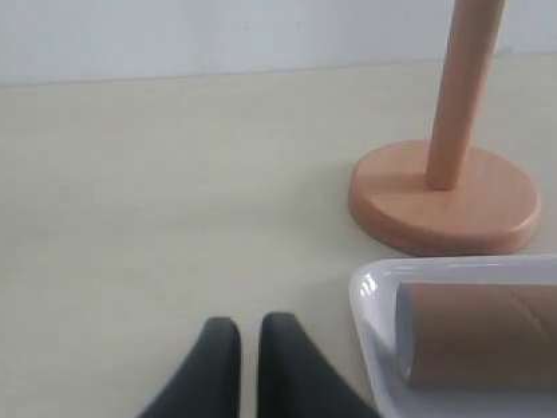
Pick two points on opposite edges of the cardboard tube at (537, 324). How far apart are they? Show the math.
Actual span ≈ 4.8 cm
Edge pixels: (537, 387), (538, 285)
Apparent span = √((538 - 537)² + (387 - 285)²) = 102 px
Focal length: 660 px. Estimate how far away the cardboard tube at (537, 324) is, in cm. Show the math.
Distance = focal length · actual span / apparent span = 660 · 4.8 / 102 = 31.1 cm
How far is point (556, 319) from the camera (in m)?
0.307
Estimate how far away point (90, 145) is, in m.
0.557
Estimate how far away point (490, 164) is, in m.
0.479
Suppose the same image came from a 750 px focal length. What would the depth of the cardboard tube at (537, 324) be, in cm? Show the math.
Distance = focal length · actual span / apparent span = 750 · 4.8 / 102 = 35.3 cm
